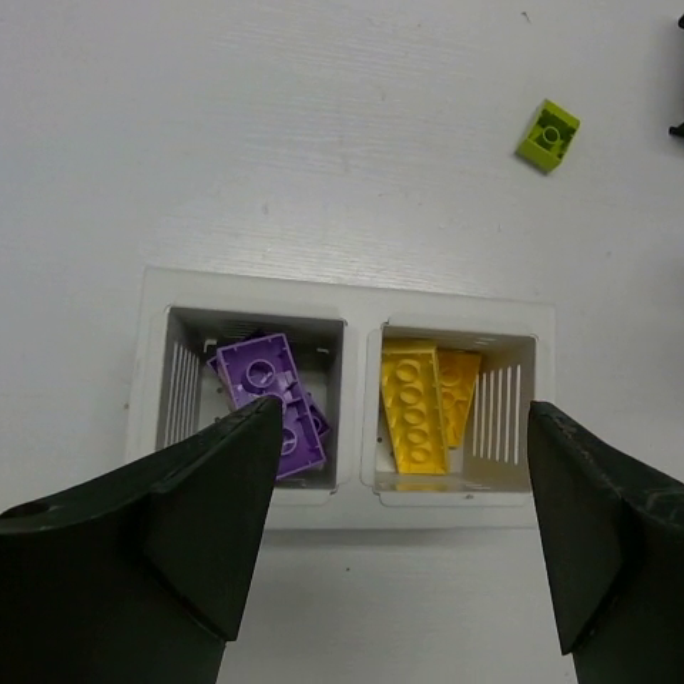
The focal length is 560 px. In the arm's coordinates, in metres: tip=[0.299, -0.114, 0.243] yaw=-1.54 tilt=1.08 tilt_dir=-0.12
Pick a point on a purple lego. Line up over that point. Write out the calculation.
Purple lego: at (257, 366)
Spot straight below the gripper: (351, 423)
Offset right in the image ≈ -0.041 m
Offset up in the image ≈ 0.026 m
Image right, in the arm's axes = (cos(yaw), sin(yaw)) = (cos(-1.54), sin(-1.54)) = (0.031, -1.000)
Image up, in the arm's axes = (-sin(yaw), cos(yaw)) = (1.000, 0.031)
Move = offset right × image right + offset up × image up = -0.041 × (0.031, -1.000) + 0.026 × (1.000, 0.031) = (0.025, 0.042) m
Target = tip + move = (0.299, -0.114) + (0.025, 0.042) = (0.324, -0.072) m
Distance to move = √(0.025² + 0.042²) = 0.049 m
Lined up before moving (within 0.02 m)? 0.049 ≥ 0.02, so no
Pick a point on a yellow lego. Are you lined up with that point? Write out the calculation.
Yellow lego: at (409, 381)
Spot straight below the gripper: (351, 423)
Offset right in the image ≈ 0.036 m
Offset up in the image ≈ 0.025 m
Image right, in the arm's axes = (cos(yaw), sin(yaw)) = (cos(-1.54), sin(-1.54)) = (0.031, -1.000)
Image up, in the arm's axes = (-sin(yaw), cos(yaw)) = (1.000, 0.031)
Move = offset right × image right + offset up × image up = 0.036 × (0.031, -1.000) + 0.025 × (1.000, 0.031) = (0.026, -0.035) m
Target = tip + move = (0.299, -0.114) + (0.026, -0.035) = (0.325, -0.149) m
Distance to move = √(0.026² + (-0.035)²) = 0.044 m
Lined up (within 0.02 m)? 0.044 ≥ 0.02, so no
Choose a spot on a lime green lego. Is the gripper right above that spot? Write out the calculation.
Lime green lego: at (542, 148)
Spot straight below the gripper: (351, 423)
Offset right in the image ≈ 0.146 m
Offset up in the image ≈ 0.203 m
Image right, in the arm's axes = (cos(yaw), sin(yaw)) = (cos(-1.54), sin(-1.54)) = (0.031, -1.000)
Image up, in the arm's axes = (-sin(yaw), cos(yaw)) = (1.000, 0.031)
Move = offset right × image right + offset up × image up = 0.146 × (0.031, -1.000) + 0.203 × (1.000, 0.031) = (0.208, -0.140) m
Target = tip + move = (0.299, -0.114) + (0.208, -0.140) = (0.507, -0.254) m
Distance to move = √(0.208² + (-0.140)²) = 0.251 m
Lined up (within 0.02 m)? 0.251 ≥ 0.02, so no
